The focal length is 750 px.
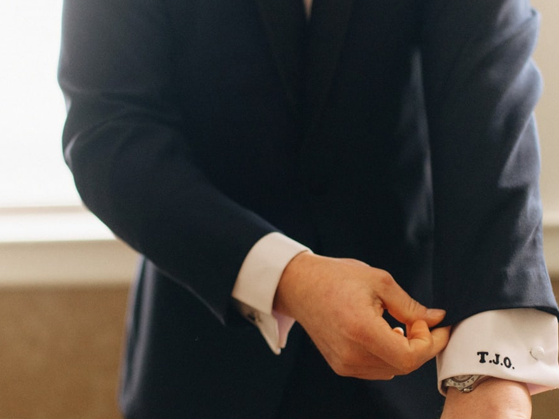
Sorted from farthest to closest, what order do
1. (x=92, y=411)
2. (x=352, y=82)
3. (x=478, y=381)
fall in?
(x=92, y=411) → (x=352, y=82) → (x=478, y=381)

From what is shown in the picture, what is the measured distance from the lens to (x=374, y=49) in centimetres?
80

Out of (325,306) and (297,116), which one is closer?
(325,306)

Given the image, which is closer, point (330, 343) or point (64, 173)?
point (330, 343)

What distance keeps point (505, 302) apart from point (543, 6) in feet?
2.83

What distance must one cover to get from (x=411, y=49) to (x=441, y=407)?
401 mm

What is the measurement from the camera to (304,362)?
0.88 meters

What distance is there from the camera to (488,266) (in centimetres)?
68

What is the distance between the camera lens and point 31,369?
5.19ft

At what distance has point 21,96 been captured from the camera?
1.74 m

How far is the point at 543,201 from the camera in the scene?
1383 millimetres

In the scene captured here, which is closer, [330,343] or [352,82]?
[330,343]

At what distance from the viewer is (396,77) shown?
83cm

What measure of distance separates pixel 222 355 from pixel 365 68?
1.21 feet

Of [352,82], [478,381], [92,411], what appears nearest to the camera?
[478,381]

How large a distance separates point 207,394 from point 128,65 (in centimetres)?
39

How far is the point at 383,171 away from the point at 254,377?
0.28 metres

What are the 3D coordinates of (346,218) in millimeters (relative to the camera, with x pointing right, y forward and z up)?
(76, 853, -10)

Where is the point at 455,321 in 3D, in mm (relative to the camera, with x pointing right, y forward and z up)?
(161, 689, -103)

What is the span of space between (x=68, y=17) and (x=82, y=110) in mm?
107

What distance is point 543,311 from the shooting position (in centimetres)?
68

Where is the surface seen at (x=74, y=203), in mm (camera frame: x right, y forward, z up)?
(-462, 1685, 14)

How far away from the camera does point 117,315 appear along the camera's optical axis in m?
1.54
